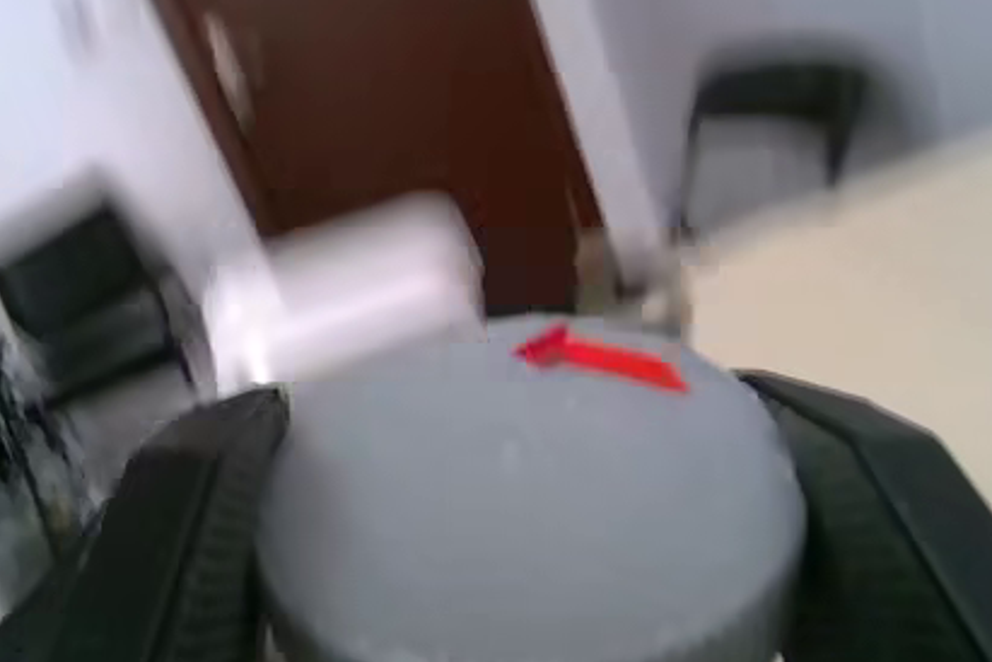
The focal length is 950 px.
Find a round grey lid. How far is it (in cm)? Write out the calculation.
Location: (527, 566)
Opposite edges: (272, 622), (793, 476)
Size in the image = √((793 − 272)² + (622 − 476)²) = 541 px
Real size ≈ 4.6 cm
Depth = focal length × real size / size in the image = 950 × 4.6 / 541 = 8.1 cm
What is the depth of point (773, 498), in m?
0.080
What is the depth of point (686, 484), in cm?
8.2
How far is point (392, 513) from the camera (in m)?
0.083
